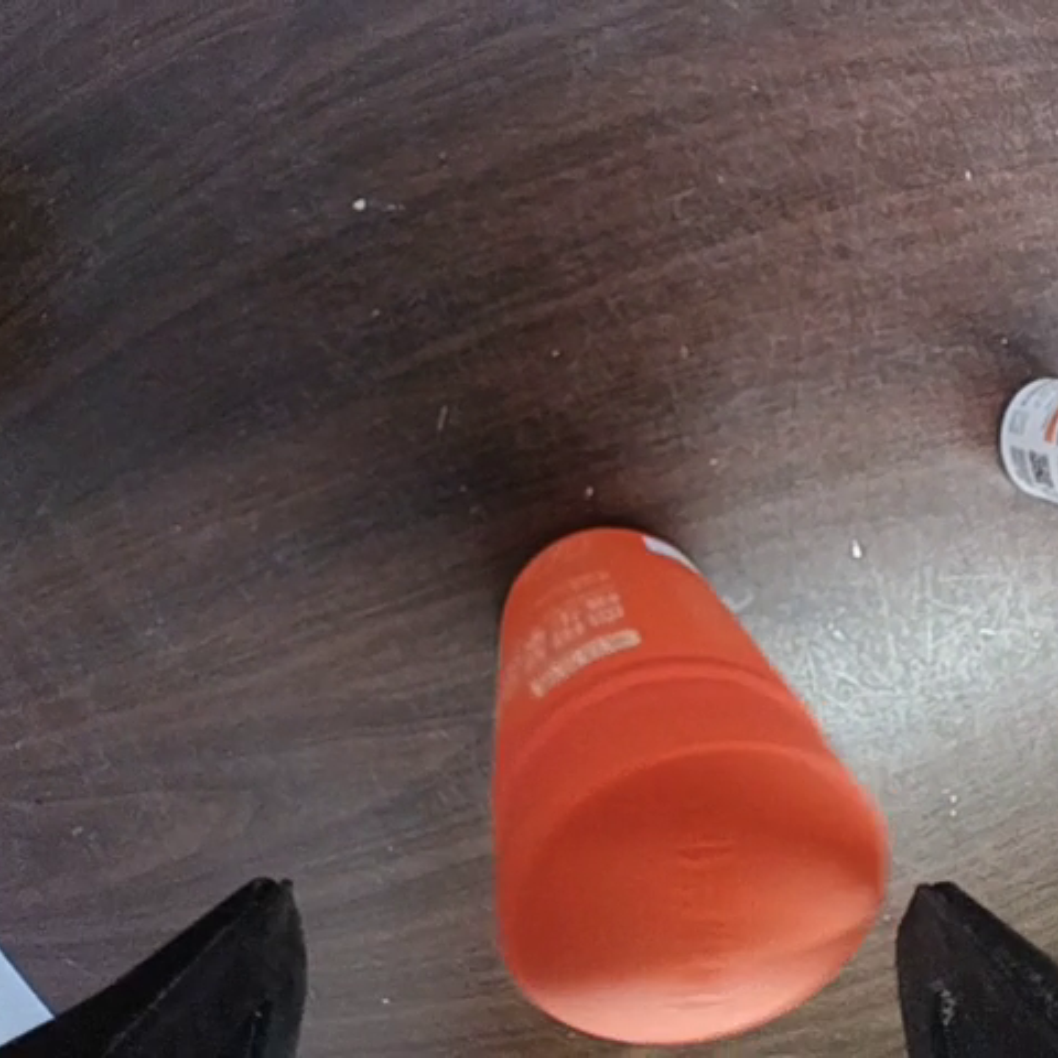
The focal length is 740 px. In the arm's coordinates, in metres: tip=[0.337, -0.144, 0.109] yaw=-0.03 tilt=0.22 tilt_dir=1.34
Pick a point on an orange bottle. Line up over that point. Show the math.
Orange bottle: pixel (695, 854)
Going straight down, the gripper lands at: (604, 936)
Error right in the image ≈ 0.009 m
Error up in the image ≈ 0.021 m
Image right, in the arm's axes = (cos(yaw), sin(yaw)) = (cos(-0.03), sin(-0.03)) = (1.000, -0.030)
Image up, in the arm's axes = (-sin(yaw), cos(yaw)) = (0.030, 1.000)
Move = error right × image right + error up × image up = 0.009 × (1.000, -0.030) + 0.021 × (0.030, 1.000) = (0.010, 0.021) m
New position = tip + move = (0.337, -0.144) + (0.010, 0.021) = (0.347, -0.123) m
Distance to move = √(0.010² + 0.021²) = 0.023 m
Lined up already (within 0.02 m)? 0.023 ≥ 0.02, so no
